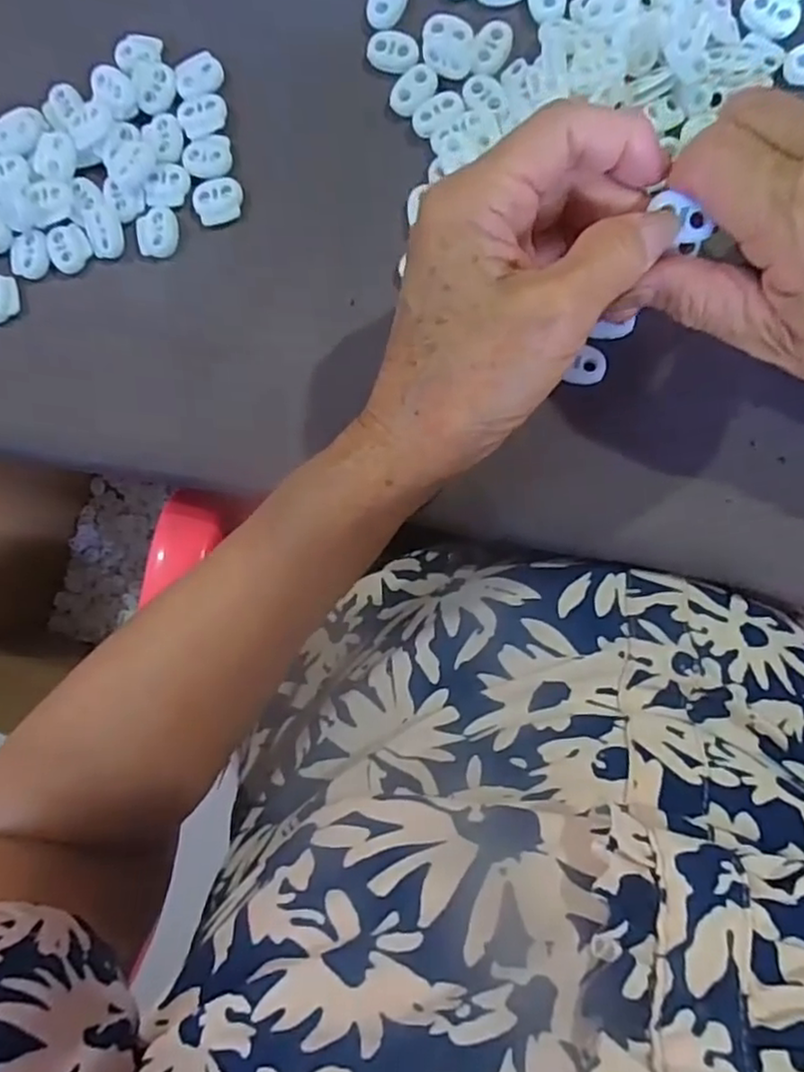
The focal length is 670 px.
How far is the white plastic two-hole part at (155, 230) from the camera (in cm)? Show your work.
Endpoints: (157, 207), (157, 259)
True size: about 2.4 cm
Size in pixels = 259 - 207 = 52 px
Distance = focal length * true size / size in pixels = 670 * 2.4 / 52 = 30.9 cm
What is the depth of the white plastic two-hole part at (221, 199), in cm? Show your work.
Endpoints: (192, 201), (243, 201)
True size: about 2.3 cm
Size in pixels = 243 - 192 = 51 px
Distance = focal length * true size / size in pixels = 670 * 2.3 / 51 = 30.2 cm
